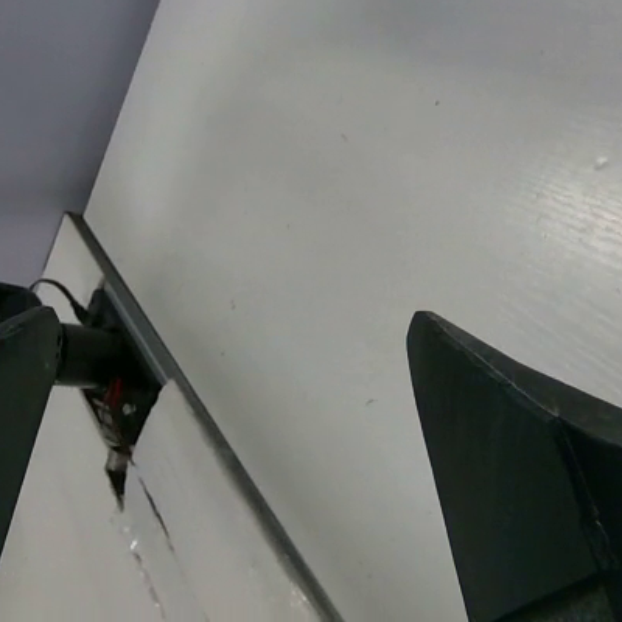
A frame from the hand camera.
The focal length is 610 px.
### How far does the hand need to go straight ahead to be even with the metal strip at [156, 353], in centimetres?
20.5

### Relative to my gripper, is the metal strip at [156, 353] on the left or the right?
left

